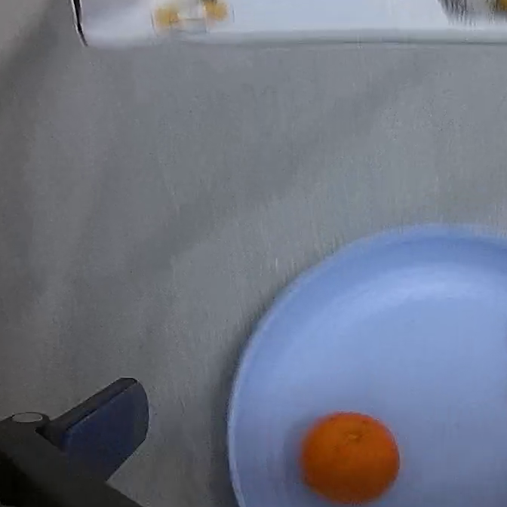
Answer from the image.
Suppose a half-photo thumbnail must exclude the part of the light blue plate @ (410,329). Which half, left or right, should it show?
left
If you stood in front of the camera looking at it, would the light blue plate @ (410,329) be on your right?
no
